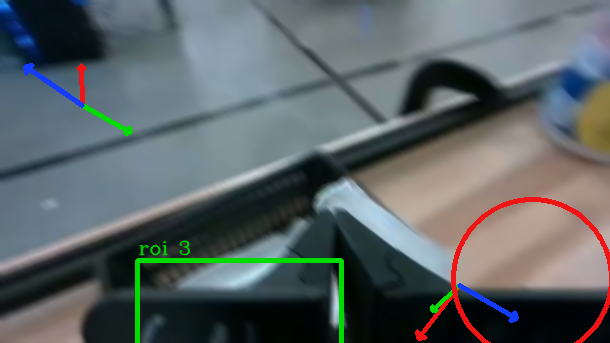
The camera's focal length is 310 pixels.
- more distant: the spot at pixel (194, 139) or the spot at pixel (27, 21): The spot at pixel (27, 21).
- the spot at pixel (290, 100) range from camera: 1.6 m.
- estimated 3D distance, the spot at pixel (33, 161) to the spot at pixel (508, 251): 1.7 m.
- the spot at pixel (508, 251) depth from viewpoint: 0.2 m.
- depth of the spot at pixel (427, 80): 0.4 m.
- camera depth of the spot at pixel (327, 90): 1.7 m.
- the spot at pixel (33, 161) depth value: 1.3 m.
